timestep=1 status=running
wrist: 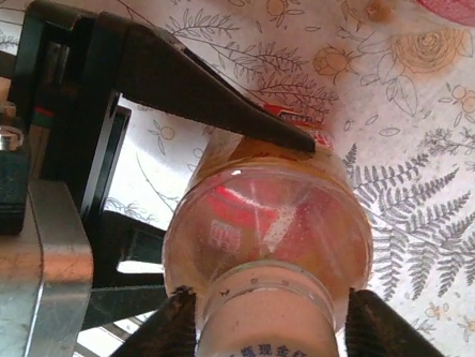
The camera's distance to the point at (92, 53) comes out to 5.1 inches.
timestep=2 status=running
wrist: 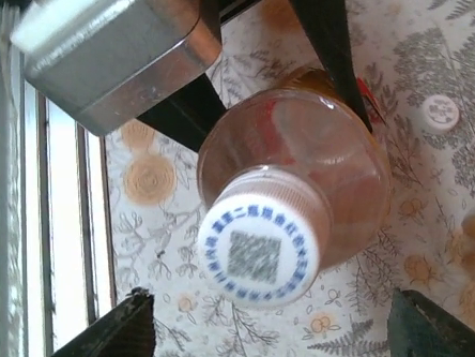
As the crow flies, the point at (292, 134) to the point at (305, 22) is 1.7 inches.
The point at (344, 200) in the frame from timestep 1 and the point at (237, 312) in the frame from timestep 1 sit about 2.2 inches from each other.
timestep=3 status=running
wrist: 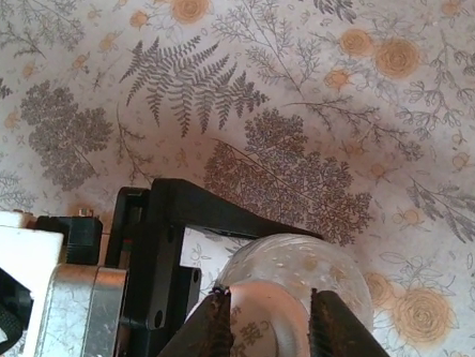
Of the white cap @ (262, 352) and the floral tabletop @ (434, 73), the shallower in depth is the white cap.
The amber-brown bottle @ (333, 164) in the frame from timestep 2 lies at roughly 4.9 inches from the camera.
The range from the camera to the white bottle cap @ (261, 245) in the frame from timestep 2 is 3.7 inches.
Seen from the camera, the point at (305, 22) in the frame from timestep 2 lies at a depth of 5.6 inches.
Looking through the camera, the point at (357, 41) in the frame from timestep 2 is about 13.4 inches away.
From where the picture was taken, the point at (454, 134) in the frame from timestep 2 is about 12.5 inches away.
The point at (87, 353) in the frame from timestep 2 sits 2.6 inches from the camera.
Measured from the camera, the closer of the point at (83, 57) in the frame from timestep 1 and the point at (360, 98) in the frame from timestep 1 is the point at (83, 57) in the frame from timestep 1.
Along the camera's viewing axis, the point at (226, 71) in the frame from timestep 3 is 15.9 inches out.
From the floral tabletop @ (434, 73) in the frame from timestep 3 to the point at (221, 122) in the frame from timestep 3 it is 7.7 inches.
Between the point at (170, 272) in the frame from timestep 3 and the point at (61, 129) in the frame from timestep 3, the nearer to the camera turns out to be the point at (170, 272) in the frame from timestep 3.
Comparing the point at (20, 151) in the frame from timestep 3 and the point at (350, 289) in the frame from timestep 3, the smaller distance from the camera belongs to the point at (350, 289) in the frame from timestep 3.
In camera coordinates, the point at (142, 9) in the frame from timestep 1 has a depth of 9.4 inches.
